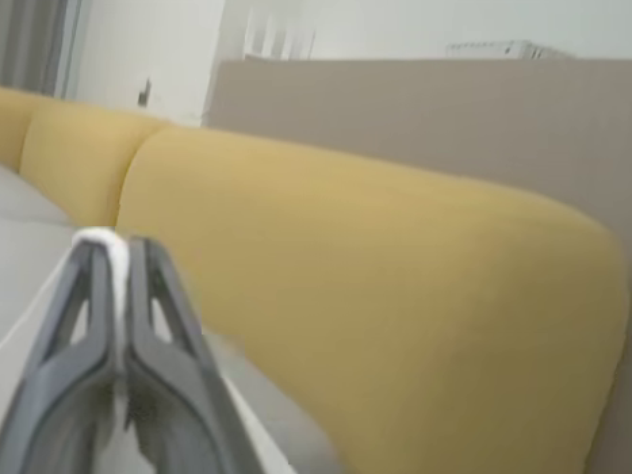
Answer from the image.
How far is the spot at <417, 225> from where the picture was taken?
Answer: 0.915 metres
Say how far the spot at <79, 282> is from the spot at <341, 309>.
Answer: 0.892 metres
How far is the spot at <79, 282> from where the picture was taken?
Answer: 0.090 metres
